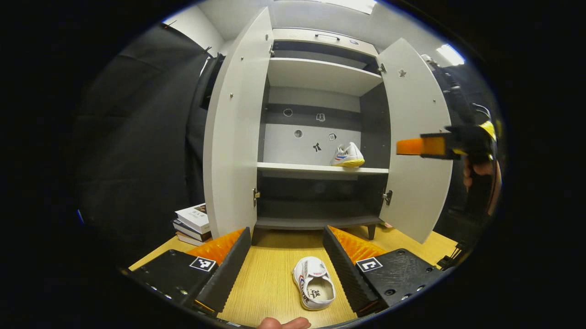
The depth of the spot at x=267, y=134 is 27.4 in.
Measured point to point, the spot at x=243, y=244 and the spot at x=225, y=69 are 10.7 in apart.
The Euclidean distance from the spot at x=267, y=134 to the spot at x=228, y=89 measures 20.1 in.
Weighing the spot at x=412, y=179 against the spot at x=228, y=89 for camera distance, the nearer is the spot at x=228, y=89.
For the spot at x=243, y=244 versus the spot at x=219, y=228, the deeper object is the spot at x=219, y=228.
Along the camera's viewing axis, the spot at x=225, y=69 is 6.4 in out.
